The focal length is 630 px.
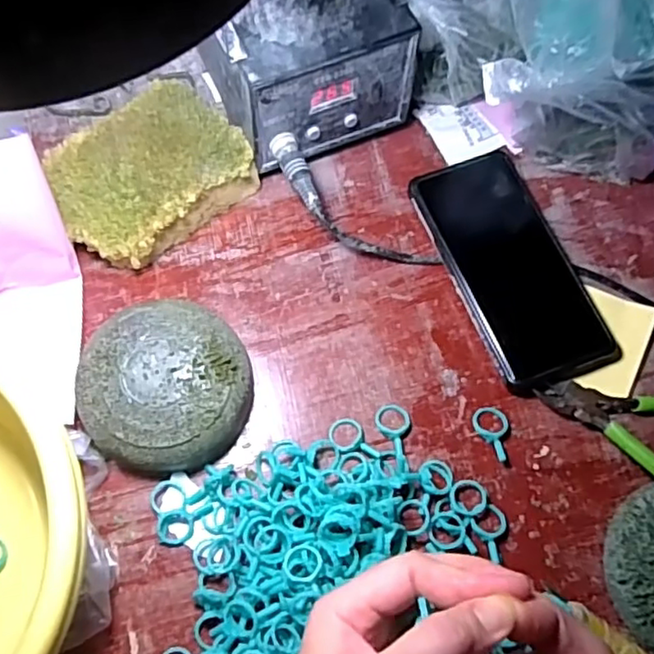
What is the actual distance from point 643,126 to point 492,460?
237 mm

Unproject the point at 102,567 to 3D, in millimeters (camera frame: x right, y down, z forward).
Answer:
(-126, 135, 334)

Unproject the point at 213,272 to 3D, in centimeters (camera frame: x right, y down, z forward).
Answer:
(-8.0, -3.6, 43.3)

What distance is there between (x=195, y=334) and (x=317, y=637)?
0.194 metres

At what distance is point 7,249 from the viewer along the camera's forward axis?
1.244 feet

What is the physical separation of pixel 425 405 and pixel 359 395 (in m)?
0.043

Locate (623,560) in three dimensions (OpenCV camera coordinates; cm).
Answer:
(17.0, 13.6, 36.8)

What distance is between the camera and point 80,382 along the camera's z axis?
1.214 ft

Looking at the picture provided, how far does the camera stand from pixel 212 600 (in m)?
0.349

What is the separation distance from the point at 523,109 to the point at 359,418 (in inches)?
8.91

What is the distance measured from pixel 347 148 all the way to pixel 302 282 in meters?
0.112

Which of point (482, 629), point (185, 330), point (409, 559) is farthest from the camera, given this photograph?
point (185, 330)

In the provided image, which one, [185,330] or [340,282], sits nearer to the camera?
[185,330]

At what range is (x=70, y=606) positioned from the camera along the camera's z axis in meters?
0.275

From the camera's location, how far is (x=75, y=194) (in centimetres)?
41.2

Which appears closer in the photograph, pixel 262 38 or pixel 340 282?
pixel 262 38

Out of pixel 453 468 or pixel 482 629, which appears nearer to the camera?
pixel 482 629

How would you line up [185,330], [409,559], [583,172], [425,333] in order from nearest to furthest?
[409,559] < [185,330] < [425,333] < [583,172]

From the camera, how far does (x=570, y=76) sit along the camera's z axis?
1.297ft

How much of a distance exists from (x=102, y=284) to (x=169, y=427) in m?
0.126

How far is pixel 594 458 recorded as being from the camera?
404 mm

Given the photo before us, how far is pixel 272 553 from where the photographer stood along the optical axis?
354mm

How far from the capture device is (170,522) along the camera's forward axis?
368mm
